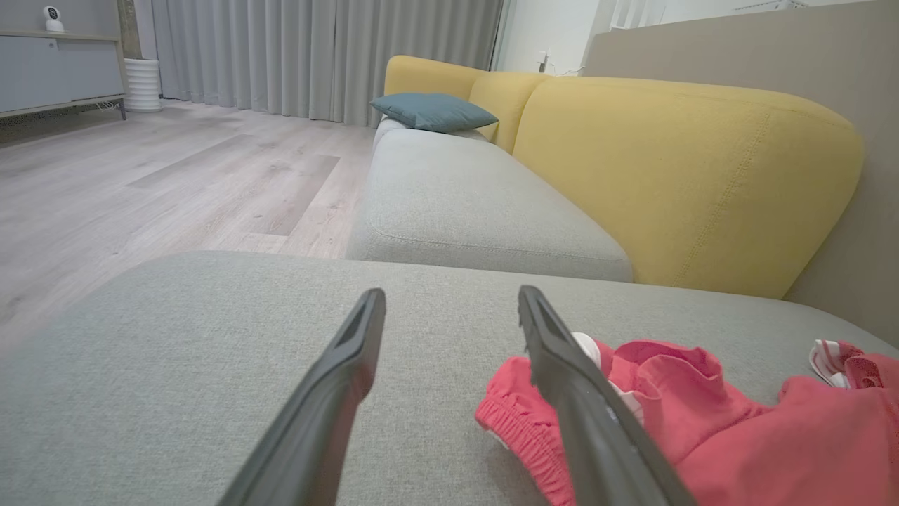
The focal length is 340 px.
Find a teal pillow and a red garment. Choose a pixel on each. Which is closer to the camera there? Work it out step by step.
Teal pillow: pixel (441, 113), depth ≈ 157.2 cm
Red garment: pixel (803, 452), depth ≈ 19.7 cm
Comparison: 19.7 < 157.2
Closer to the camera: red garment
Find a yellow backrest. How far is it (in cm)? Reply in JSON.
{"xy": [710, 171], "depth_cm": 59.1}
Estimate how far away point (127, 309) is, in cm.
29.0
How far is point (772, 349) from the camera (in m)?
0.378
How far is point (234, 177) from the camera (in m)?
1.609
